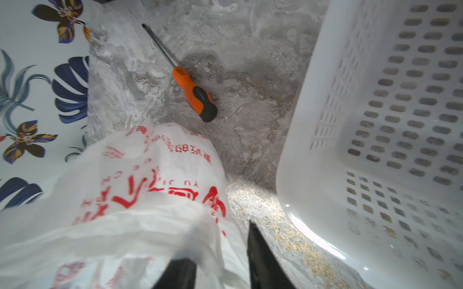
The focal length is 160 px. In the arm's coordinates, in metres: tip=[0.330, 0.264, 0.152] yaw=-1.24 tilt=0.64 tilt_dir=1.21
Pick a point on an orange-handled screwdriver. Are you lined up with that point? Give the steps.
Orange-handled screwdriver: pixel (194, 92)
Going straight down, the gripper lands at: (278, 175)
Error right in the picture ≈ -0.119 m
Error up in the picture ≈ 0.107 m
Picture right, in the arm's axes = (cos(yaw), sin(yaw)) = (cos(-1.24), sin(-1.24)) = (0.325, -0.946)
Picture up, in the arm's axes = (-sin(yaw), cos(yaw)) = (0.946, 0.325)
Move = error right · picture right + error up · picture up = -0.119 · (0.325, -0.946) + 0.107 · (0.946, 0.325) = (0.063, 0.147) m
New position = tip + move = (0.330, 0.264) + (0.063, 0.147) = (0.393, 0.411) m
Length of the move = √(0.063² + 0.147²) = 0.160 m
Lined up (within 0.02 m)? 0.160 ≥ 0.02, so no
